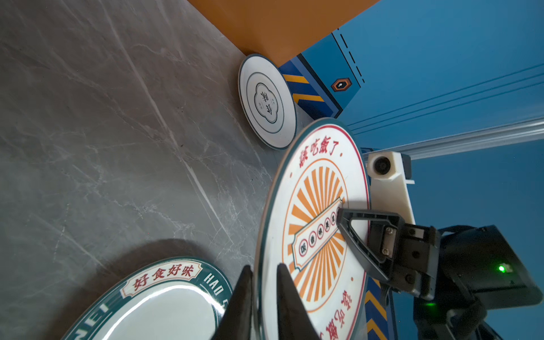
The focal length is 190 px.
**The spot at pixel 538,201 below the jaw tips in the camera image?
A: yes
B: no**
B

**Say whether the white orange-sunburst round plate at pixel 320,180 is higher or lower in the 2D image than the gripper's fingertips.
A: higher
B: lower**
A

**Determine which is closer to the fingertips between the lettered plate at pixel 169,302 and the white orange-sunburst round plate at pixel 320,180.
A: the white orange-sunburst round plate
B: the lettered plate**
A

